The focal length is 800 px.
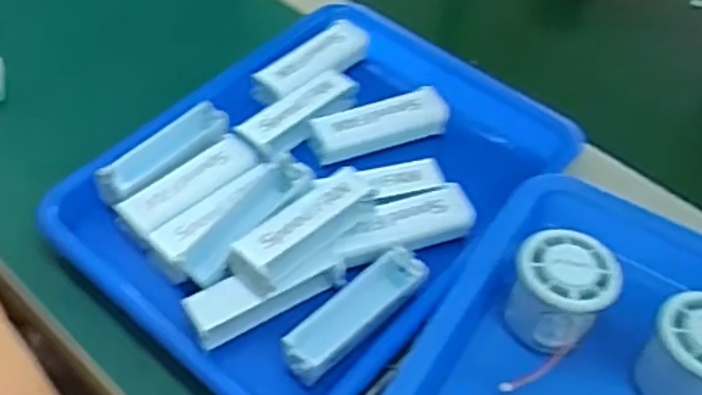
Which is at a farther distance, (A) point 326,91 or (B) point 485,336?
(A) point 326,91

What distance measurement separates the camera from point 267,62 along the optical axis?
2.119 ft

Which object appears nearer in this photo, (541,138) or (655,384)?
(655,384)

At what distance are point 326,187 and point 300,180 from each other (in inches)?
0.70

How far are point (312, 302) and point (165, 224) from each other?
0.109 meters

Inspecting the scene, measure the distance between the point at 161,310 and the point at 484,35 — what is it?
2.866 ft

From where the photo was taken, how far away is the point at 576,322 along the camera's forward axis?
0.489 m

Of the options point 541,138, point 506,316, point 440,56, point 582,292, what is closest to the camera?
point 582,292

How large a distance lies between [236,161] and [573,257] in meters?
0.231

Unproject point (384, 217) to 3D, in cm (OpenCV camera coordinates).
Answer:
(2.2, 1.3, 53.9)

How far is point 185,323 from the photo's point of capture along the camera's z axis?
494 mm

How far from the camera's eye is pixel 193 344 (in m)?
0.488

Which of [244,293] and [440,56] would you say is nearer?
[244,293]

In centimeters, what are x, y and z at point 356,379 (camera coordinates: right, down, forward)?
(0.3, 10.7, 47.7)

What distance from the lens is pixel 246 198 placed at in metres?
0.532

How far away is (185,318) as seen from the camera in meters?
0.496

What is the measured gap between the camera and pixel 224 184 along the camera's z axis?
54.3 cm

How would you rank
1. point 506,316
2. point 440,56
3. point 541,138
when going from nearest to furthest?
point 506,316 → point 541,138 → point 440,56

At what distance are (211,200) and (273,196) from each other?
0.141 feet

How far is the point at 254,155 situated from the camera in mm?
566

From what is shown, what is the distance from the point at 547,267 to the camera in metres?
0.486

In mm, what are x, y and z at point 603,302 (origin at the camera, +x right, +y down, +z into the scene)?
(144, 60, 475)

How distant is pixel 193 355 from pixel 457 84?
0.317 m
